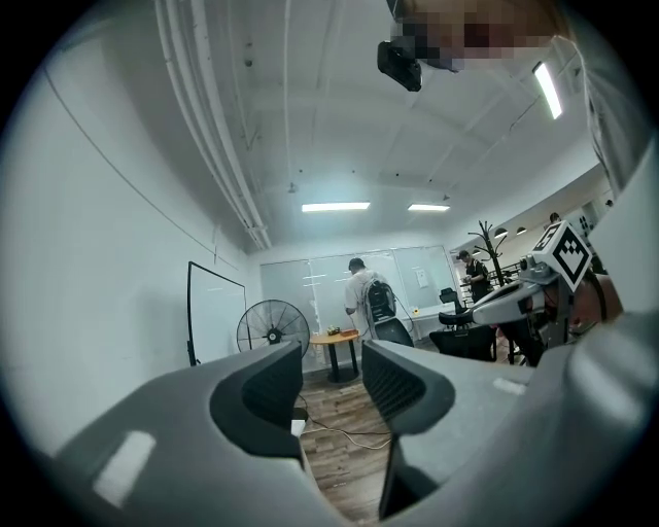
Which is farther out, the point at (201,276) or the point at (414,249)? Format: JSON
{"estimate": "point at (414,249)"}
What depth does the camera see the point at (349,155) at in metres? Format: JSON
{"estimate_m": 2.41}
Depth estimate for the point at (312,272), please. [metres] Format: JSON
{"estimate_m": 3.21}
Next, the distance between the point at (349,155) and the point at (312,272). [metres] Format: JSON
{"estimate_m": 2.34}
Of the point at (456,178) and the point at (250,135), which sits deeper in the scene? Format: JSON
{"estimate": "point at (456,178)"}
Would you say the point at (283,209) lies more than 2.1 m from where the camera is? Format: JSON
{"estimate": true}
